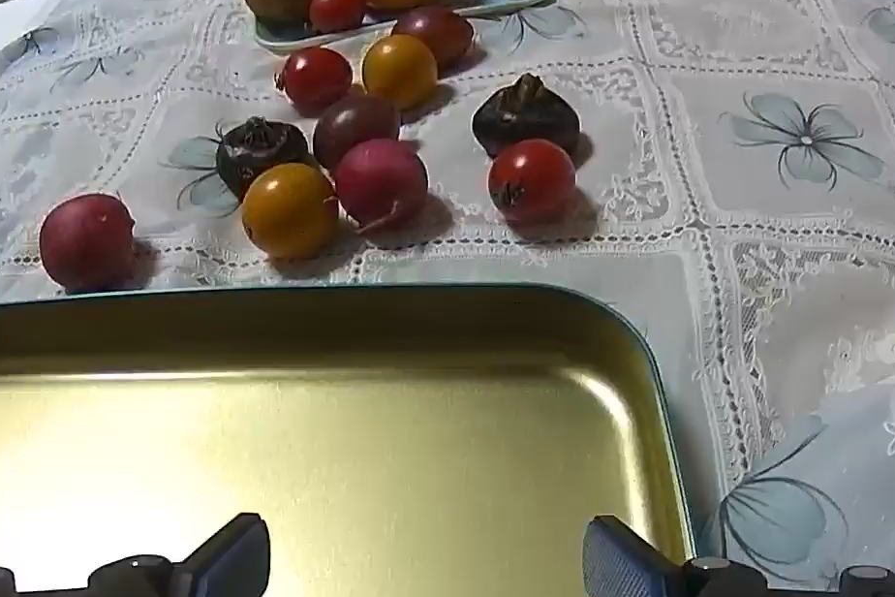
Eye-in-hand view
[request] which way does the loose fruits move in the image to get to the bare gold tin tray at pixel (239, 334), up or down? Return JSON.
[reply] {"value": "down"}
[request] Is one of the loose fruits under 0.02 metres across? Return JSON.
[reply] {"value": false}
